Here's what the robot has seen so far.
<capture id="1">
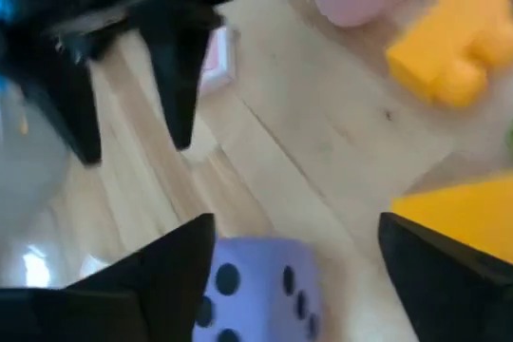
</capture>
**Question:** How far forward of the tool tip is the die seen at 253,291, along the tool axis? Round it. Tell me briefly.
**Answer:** Approx. 0.03 m.

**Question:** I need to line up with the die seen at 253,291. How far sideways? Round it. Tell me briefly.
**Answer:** Probably 0.02 m left.

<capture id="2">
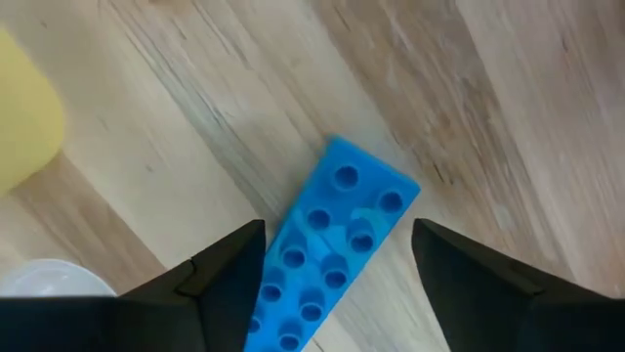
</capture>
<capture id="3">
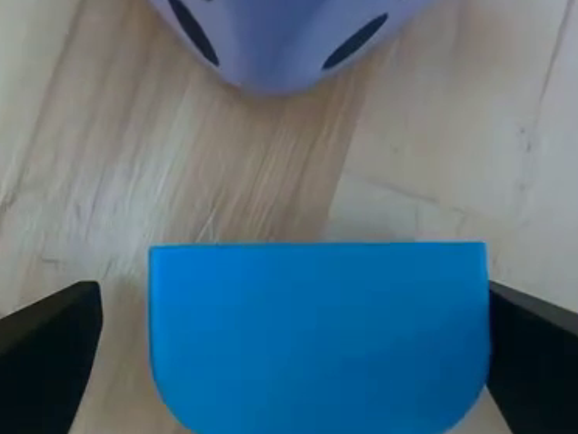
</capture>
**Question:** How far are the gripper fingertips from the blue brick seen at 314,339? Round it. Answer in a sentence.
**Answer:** It's 0.02 m.

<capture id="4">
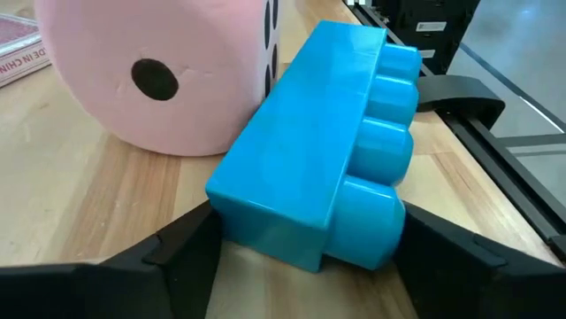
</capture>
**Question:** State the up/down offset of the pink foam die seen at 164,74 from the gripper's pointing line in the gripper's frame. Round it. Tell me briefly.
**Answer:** Around 0.05 m up, I think.

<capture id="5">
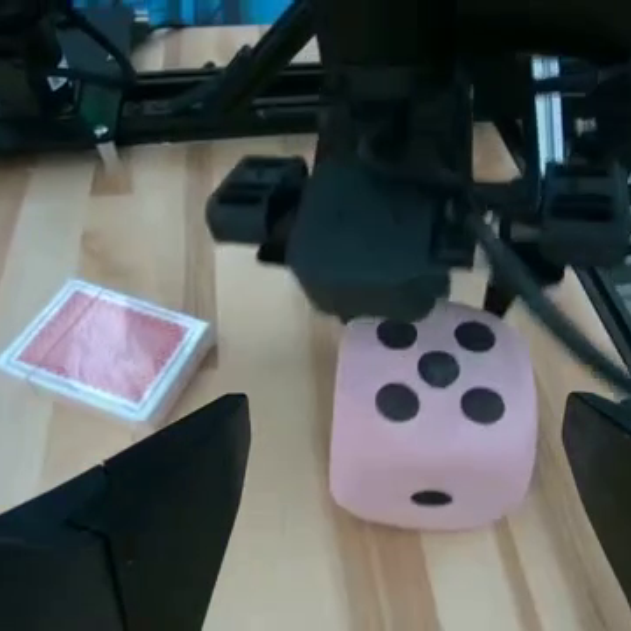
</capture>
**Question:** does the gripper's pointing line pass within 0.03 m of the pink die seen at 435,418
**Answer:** No.

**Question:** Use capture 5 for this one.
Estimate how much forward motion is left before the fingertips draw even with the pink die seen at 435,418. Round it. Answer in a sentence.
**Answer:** The pink die seen at 435,418 is 0.09 m ahead.

